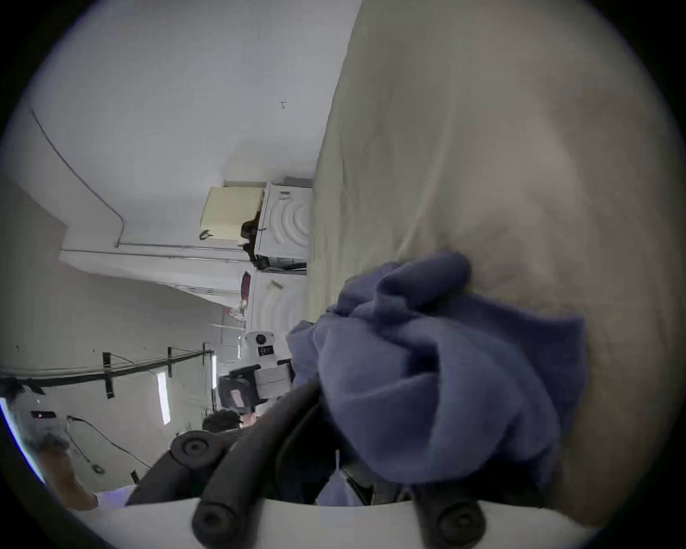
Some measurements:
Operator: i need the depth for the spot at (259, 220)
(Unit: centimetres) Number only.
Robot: 128
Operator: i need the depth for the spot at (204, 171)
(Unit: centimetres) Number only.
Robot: 127
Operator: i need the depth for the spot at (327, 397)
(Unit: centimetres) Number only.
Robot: 7
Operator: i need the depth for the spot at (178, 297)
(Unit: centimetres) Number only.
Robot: 323
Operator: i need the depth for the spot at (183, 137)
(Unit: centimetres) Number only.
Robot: 90
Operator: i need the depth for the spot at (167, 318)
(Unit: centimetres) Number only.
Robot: 294
